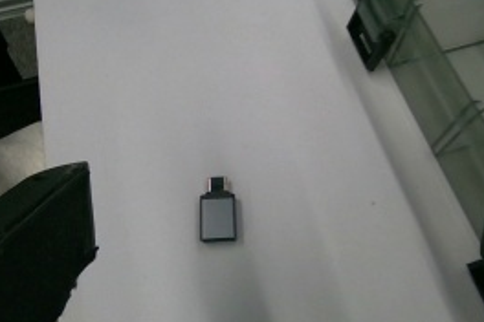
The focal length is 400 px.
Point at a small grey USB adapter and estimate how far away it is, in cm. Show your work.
Pixel: (217, 218)
Edge pixels: (218, 176), (218, 240)
Apparent size = 240 − 176 = 64 px
Actual size ≈ 2.6 cm
Distance = focal length × actual size / apparent size = 400 × 2.6 / 64 = 16.2 cm
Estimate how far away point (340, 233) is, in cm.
16.0
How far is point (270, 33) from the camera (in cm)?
20.3
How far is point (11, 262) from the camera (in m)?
0.06
